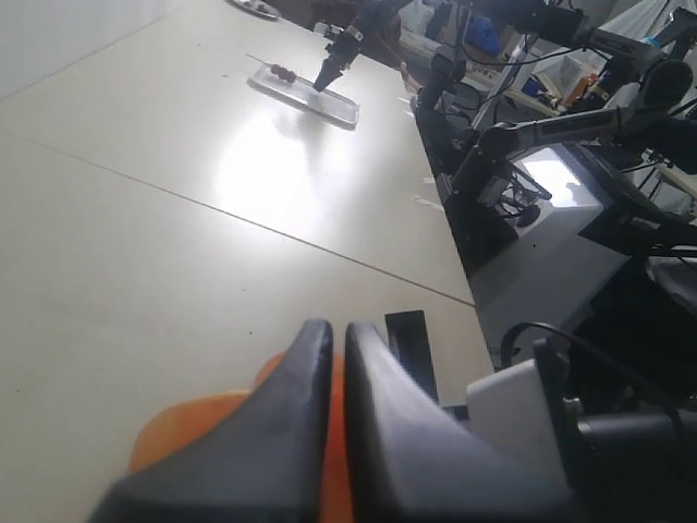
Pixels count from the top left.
1. what depth is the spot at (x=223, y=299) at
Round it. Say it as you would aloud.
Fifty-five centimetres.
2. Of the two, the spot at (x=211, y=306) and the spot at (x=546, y=428), which one is farther back?
The spot at (x=211, y=306).
3. How far apart, point to point, are the spot at (x=223, y=299) and the spot at (x=551, y=377)? Round it. Say it as you would aloud.
Forty-three centimetres.
4. So how far is the spot at (x=211, y=306) from the spot at (x=522, y=87)? Round it. Say it as you would aloud.
Three hundred twelve centimetres.
5. What's the distance to the spot at (x=34, y=298) from the camera position? Round it. Say it as you would aloud.
Forty-six centimetres.
6. Work out how far the spot at (x=522, y=87) is from the camera's viewpoint. Round it. Say it as you would aloud.
Three hundred twenty-five centimetres.
7. Tell me which of the spot at (x=314, y=288) and the spot at (x=551, y=377) is more distant from the lens.
The spot at (x=314, y=288).
8. What is the Euclidean distance between the spot at (x=34, y=298) and the spot at (x=546, y=428)? Round it. Say it as you would aloud.
Forty-four centimetres.
